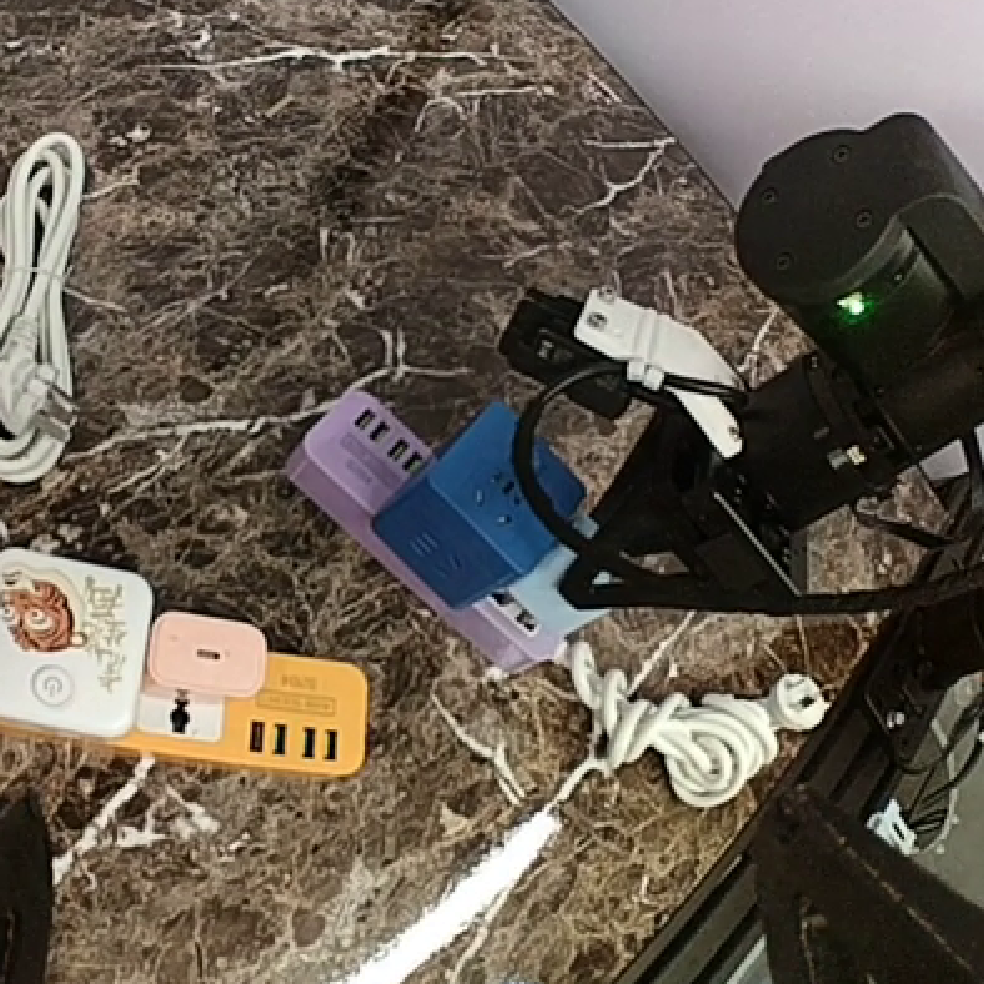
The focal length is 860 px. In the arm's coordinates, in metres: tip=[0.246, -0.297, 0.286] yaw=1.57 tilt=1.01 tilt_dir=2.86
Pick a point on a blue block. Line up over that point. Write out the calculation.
Blue block: pixel (460, 528)
Going straight down, the gripper lands at: (143, 847)
Error right in the picture ≈ 0.105 m
Error up in the picture ≈ 0.129 m
Picture right, in the arm's axes = (cos(yaw), sin(yaw)) = (cos(1.57), sin(1.57)) = (0.001, 1.000)
Picture up, in the arm's axes = (-sin(yaw), cos(yaw)) = (-1.000, 0.001)
Move = error right * picture right + error up * picture up = 0.105 * (0.001, 1.000) + 0.129 * (-1.000, 0.001) = (-0.129, 0.105) m
Target = tip + move = (0.246, -0.297) + (-0.129, 0.105) = (0.117, -0.192) m
Length of the move = sqrt((-0.129)^2 + 0.105^2) = 0.166 m
Lined up before the move (within 0.02 m)? 0.166 >= 0.02, so no
